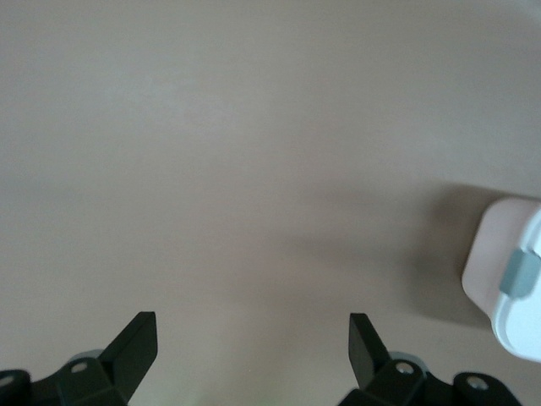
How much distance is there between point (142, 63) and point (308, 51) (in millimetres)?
275

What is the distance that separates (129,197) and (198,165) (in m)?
0.137

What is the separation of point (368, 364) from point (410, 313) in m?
0.561

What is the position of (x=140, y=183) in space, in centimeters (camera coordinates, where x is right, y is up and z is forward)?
(-23.3, 4.0, 57.4)

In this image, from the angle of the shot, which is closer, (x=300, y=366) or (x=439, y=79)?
(x=439, y=79)

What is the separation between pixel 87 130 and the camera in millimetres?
559

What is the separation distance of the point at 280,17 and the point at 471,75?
0.326 m

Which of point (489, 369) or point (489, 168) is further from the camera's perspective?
point (489, 369)

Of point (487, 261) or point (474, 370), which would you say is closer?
point (487, 261)

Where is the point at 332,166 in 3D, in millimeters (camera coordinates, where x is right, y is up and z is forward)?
(102, 69, 564)

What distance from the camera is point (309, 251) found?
1.944ft

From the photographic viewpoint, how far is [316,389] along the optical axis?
64.5 centimetres

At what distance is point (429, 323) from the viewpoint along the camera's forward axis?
0.615 meters

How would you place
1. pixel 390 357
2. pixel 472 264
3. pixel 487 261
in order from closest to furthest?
pixel 390 357 < pixel 487 261 < pixel 472 264

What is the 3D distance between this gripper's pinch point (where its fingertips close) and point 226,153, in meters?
0.432

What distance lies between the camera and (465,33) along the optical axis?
521 millimetres

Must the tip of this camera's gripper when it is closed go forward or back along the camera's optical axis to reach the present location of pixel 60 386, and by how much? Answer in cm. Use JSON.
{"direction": "back", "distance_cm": 6.7}

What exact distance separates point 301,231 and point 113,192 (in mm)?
340

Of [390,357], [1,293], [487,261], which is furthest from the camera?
[1,293]

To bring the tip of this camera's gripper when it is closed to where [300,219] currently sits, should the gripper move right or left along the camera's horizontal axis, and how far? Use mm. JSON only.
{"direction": "right", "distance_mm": 59}

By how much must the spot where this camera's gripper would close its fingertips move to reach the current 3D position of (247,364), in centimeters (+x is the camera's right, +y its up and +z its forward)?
(-4.0, -24.5, 47.3)

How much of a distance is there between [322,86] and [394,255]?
0.321 metres

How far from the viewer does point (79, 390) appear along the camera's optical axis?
93mm

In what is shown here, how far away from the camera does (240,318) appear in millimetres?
619

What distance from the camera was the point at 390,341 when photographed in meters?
0.624

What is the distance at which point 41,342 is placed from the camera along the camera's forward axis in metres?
0.634

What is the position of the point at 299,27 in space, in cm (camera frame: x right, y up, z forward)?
(4.3, 28.8, 52.3)
